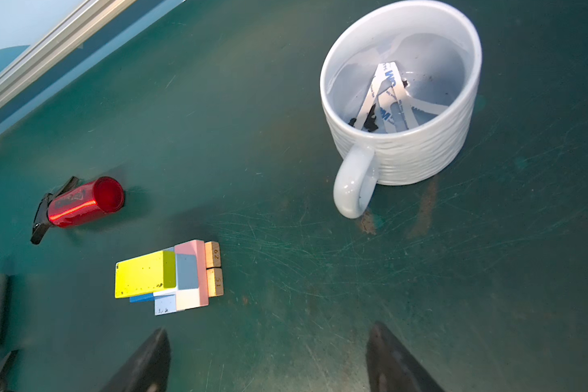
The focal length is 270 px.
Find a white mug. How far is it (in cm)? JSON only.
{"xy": [418, 33], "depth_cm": 19.4}
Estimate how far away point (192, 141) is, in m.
0.36
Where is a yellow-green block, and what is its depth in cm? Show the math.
Position in the image: (146, 273)
Edge pixels: (140, 256), (148, 292)
Apparent size = sqrt((148 - 140)^2 + (292 - 256)^2) = 37 px
Actual size ≈ 3.1 cm
Distance from the camera = focal length * actual size / apparent size = 270 * 3.1 / 37 = 22.6 cm
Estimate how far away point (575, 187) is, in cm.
18.2
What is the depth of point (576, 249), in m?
0.17
